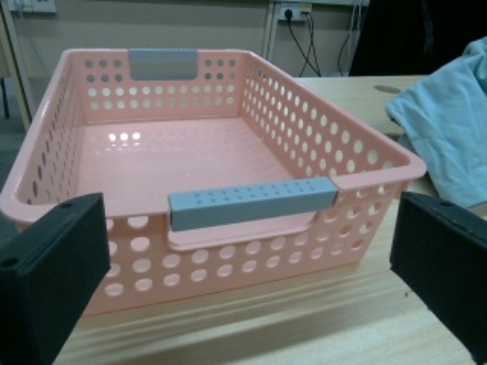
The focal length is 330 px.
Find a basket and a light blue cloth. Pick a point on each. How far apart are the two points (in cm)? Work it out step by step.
Basket: at (160, 119), depth ≈ 40.2 cm
Light blue cloth: at (469, 113), depth ≈ 31.2 cm
Offset in the image plane ≈ 31.1 cm
Depth offset = 40.2 − 31.2 = 9.0 cm
Straight-line distance = √(offset in the image plane² + depth offset²) = √(31.1² + 9.0²) = 32.4 cm
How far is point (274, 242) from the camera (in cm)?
18.5
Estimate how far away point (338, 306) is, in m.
0.197
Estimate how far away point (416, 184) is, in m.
0.322
